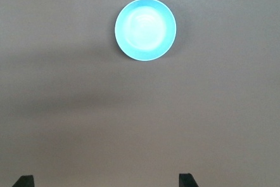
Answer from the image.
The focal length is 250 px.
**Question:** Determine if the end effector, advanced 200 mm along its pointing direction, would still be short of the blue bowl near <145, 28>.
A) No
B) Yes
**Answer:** B)

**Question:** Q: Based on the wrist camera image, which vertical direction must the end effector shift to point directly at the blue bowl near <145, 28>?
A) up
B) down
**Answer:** A)

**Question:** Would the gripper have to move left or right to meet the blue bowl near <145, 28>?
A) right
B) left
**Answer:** A)

